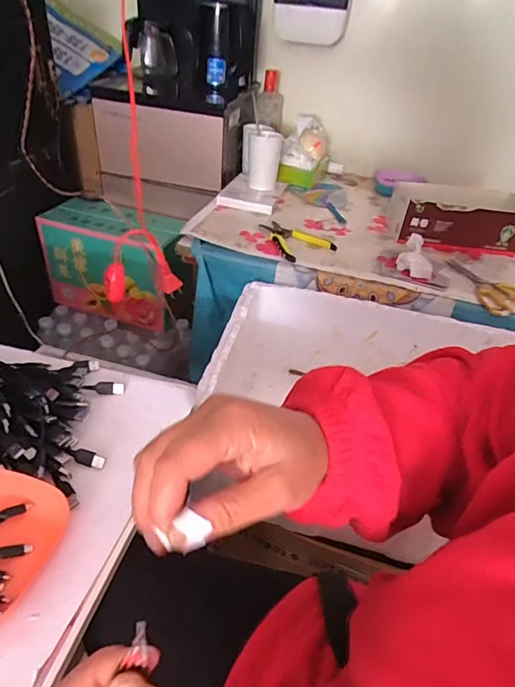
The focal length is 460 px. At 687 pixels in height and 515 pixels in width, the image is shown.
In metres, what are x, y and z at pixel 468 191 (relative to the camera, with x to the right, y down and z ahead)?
(0.440, -0.315, 0.955)

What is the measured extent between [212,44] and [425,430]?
101.6cm

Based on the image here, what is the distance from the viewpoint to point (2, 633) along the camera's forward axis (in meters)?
0.365

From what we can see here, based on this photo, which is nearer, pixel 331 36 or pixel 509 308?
pixel 509 308

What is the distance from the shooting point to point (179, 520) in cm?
23.0

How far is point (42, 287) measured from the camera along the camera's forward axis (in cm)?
116.6

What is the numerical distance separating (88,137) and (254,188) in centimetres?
42.0

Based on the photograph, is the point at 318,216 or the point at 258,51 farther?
the point at 258,51

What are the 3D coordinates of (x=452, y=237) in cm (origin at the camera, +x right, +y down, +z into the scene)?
(39.8, -21.6, 93.5)

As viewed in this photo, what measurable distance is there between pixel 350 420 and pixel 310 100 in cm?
124.6

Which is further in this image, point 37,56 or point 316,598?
point 37,56

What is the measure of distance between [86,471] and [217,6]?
0.977 m

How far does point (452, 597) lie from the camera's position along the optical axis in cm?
23.2

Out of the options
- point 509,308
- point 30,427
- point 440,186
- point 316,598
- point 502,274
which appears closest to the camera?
point 316,598

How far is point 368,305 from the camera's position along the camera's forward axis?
812 millimetres

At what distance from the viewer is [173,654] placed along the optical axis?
1.498 feet

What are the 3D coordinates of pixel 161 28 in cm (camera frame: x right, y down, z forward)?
(-21.9, -72.1, 105.5)

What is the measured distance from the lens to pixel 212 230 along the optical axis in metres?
0.916

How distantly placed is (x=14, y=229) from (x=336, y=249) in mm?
731

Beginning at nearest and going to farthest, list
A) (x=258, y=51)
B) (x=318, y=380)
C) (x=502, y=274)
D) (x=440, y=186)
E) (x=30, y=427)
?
1. (x=318, y=380)
2. (x=30, y=427)
3. (x=502, y=274)
4. (x=440, y=186)
5. (x=258, y=51)

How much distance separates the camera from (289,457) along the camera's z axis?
9.94 inches

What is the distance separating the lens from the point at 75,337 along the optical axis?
1115 mm

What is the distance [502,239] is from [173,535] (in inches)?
36.97
